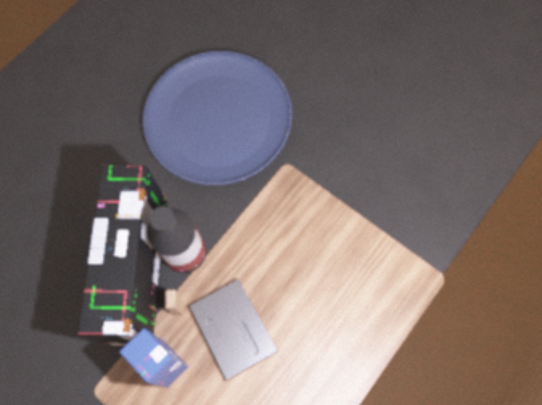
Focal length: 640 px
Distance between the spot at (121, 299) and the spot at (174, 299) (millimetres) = 94
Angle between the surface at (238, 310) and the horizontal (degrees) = 0
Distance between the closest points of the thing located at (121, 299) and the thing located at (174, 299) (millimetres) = 25
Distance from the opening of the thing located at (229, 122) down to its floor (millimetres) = 18
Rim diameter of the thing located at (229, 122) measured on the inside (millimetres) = 228
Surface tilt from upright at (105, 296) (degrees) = 90
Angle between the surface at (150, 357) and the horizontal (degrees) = 0
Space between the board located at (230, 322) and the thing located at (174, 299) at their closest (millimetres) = 12
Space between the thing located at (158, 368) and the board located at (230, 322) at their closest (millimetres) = 38
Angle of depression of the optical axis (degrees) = 71
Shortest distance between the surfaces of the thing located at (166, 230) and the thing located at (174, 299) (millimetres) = 36
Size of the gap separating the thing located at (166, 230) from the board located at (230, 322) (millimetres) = 46
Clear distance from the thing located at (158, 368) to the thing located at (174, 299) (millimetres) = 37
